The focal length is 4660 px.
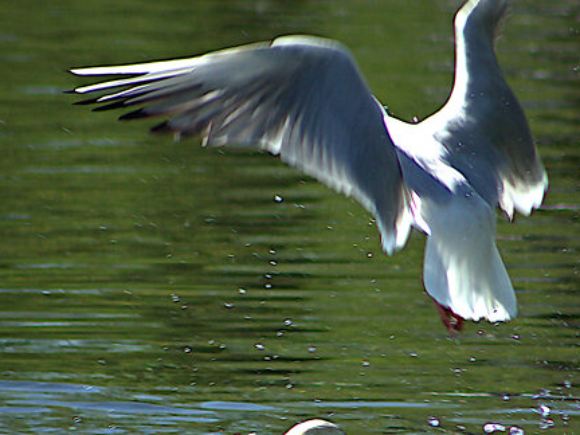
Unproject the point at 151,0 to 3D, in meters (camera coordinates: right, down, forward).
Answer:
(-1.50, -2.34, 50.35)

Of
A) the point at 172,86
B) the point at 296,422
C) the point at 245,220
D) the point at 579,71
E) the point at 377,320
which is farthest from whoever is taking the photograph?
the point at 579,71

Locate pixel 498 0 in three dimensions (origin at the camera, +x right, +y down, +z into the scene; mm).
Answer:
(902, -936, 20136)

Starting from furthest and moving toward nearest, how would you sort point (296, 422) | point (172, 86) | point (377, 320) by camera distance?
point (377, 320) → point (296, 422) → point (172, 86)

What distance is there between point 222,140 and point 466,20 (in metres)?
1.62

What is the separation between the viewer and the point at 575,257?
2894cm

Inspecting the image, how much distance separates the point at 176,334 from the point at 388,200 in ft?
19.9

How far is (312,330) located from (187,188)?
9.01 meters

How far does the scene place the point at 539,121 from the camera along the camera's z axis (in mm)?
37787

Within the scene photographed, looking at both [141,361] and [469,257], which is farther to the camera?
[141,361]

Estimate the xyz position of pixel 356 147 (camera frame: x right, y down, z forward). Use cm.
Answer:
(27, -29, 1893)

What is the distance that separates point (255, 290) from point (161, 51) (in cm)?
1532

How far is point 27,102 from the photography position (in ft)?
130

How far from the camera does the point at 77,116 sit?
3966 cm

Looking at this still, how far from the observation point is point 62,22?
1862 inches

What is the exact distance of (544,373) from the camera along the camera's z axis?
23611 mm

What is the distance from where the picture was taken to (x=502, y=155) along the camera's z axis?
2014 cm

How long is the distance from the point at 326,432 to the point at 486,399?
11.6 feet

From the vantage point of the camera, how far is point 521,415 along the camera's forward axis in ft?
72.9

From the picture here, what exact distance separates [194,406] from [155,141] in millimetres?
15658

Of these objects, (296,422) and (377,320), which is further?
(377,320)

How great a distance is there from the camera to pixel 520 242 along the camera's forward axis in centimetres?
3008

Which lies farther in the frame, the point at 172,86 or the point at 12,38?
the point at 12,38
